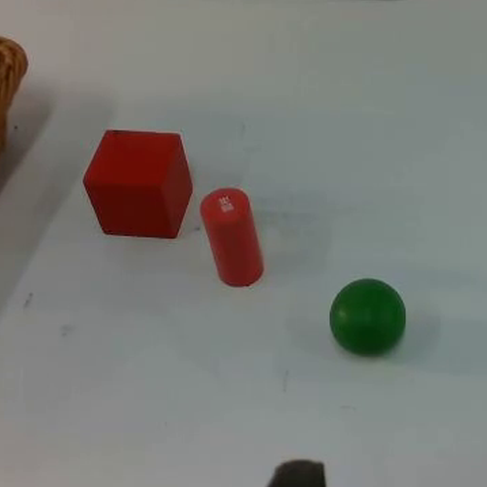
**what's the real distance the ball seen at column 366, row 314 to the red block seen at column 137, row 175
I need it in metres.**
Close to 0.170 m.

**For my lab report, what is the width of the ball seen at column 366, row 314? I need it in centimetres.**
4.1 cm or so.

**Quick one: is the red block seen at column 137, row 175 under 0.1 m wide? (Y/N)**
Y.

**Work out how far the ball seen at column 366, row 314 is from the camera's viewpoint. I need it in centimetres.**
About 44.4 cm.

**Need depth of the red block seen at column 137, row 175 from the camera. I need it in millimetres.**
Somewhere near 501 mm.

